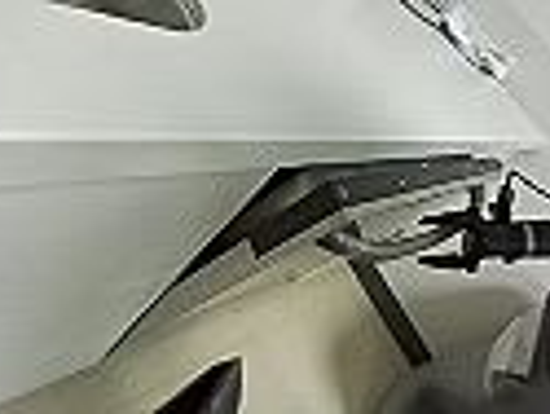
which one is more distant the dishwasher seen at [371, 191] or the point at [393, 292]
The point at [393, 292]
